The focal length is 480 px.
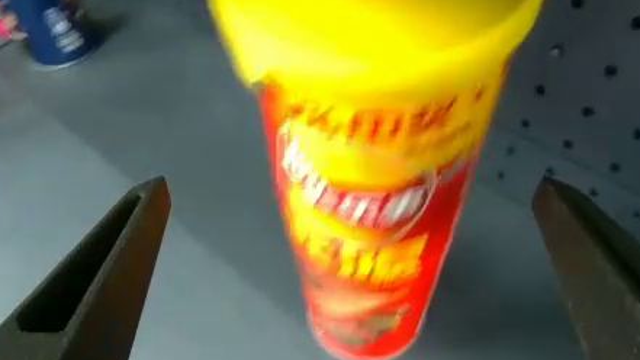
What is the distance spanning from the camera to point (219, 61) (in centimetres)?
41.8

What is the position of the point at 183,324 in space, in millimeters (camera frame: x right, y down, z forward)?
(-79, 85, 273)

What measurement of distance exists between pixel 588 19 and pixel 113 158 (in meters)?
0.311

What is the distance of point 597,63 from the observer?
0.749 ft

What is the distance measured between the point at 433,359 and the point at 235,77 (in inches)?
10.66

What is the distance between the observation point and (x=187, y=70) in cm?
41.4

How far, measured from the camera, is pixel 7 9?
0.368 metres

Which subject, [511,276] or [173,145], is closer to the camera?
[511,276]

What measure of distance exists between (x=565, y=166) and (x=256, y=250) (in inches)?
7.46

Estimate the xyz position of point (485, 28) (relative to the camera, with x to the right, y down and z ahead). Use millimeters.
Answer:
(32, -29, 93)

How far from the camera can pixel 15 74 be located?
0.418 m

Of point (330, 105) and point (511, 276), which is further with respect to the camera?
point (511, 276)

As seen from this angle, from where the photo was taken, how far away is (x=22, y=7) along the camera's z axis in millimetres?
367

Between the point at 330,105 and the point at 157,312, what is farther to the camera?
the point at 157,312

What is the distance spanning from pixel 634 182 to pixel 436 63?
0.705 feet

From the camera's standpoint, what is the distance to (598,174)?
26.2 centimetres

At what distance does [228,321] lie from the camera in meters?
0.273

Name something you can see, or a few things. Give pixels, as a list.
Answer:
- red can (375, 240)
